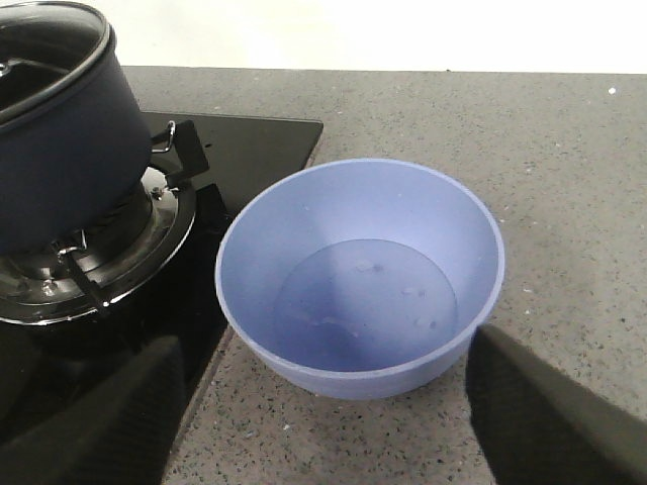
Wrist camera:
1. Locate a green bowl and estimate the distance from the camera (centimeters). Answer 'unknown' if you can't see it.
unknown
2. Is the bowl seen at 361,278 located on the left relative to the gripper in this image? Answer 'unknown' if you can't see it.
nope
